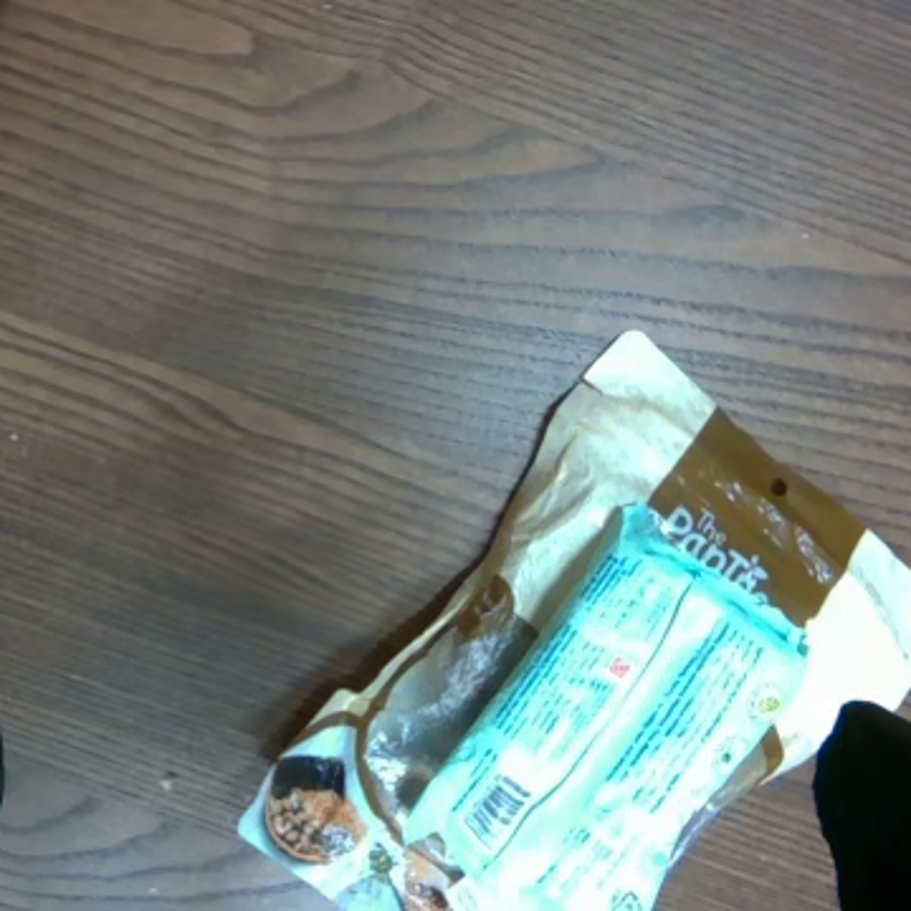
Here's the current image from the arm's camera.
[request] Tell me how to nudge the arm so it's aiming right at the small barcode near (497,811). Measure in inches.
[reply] 1.5 right / 5.5 down
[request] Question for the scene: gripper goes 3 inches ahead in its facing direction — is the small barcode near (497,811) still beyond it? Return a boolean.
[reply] true
